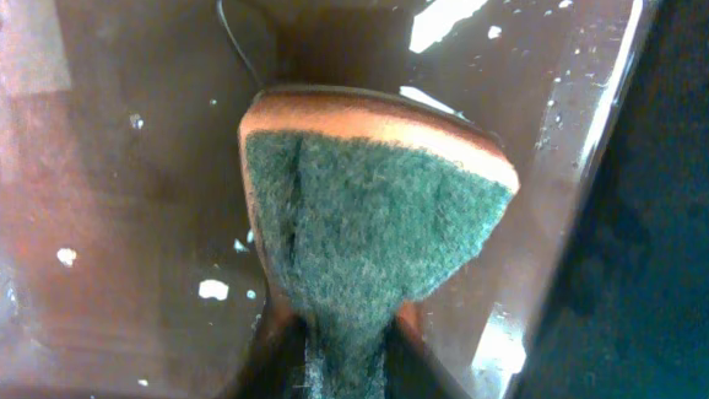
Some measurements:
Which sits in front relative to the camera, the spot at <704, 284> or the spot at <69, 209>?
A) the spot at <69, 209>
B) the spot at <704, 284>
B
Distance of the spot at <259, 215> from the lens?
A) 34 mm
B) 51 mm
C) 76 mm
C
Say the depth of the spot at <226, 63>.
A) 26 mm
B) 48 mm
C) 88 mm
D) 14 mm
C
Where along the depth axis is the spot at <68, 34>, counting from the camera?
A) 86 mm
B) 182 mm
A
How far does the spot at <233, 211> lie from the point of view of this shot?
A) 100 mm
B) 167 mm
C) 279 mm
A
